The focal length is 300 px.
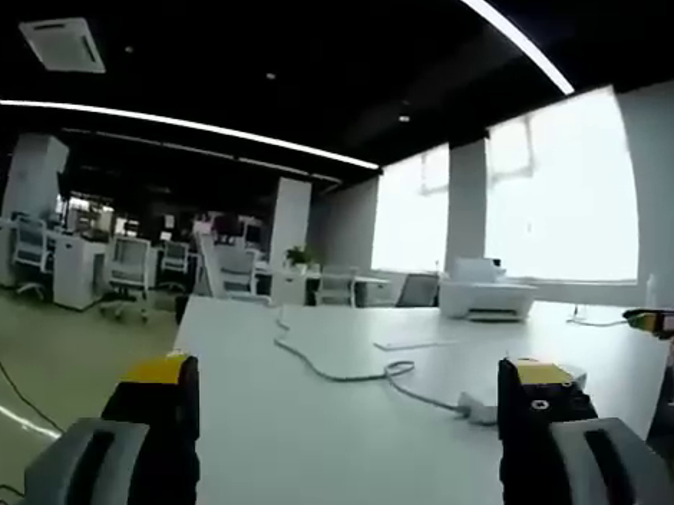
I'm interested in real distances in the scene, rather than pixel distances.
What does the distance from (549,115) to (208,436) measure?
3443 mm

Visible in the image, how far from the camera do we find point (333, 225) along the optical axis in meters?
6.545

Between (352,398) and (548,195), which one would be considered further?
(548,195)

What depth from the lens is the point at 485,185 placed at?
309.4cm

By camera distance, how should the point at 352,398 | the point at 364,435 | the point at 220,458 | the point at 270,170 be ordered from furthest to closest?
the point at 270,170 > the point at 352,398 > the point at 364,435 > the point at 220,458

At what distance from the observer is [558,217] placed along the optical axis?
226.6cm

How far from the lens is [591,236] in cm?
194.1

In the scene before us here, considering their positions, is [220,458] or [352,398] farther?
[352,398]

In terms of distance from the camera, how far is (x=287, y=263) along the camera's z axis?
4053mm

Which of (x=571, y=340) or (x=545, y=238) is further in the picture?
(x=545, y=238)

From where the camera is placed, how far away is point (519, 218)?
8.777 ft

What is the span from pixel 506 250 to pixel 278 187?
4488 millimetres

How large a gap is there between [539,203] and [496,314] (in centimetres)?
200.4

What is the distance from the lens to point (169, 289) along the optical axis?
484.3cm

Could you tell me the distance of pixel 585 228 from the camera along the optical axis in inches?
78.52

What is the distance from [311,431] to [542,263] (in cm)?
288.8

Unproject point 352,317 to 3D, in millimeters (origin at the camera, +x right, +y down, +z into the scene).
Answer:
(54, 239, 1086)

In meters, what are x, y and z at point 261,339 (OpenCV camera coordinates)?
(-0.167, 0.196, 0.644)

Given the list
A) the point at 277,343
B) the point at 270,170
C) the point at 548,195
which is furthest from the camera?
the point at 270,170

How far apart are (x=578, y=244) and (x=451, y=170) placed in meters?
1.982

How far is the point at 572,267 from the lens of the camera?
2.101 meters

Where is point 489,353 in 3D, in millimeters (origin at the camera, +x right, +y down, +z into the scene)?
(364, 252, 636)

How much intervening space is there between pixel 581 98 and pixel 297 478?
3374 mm
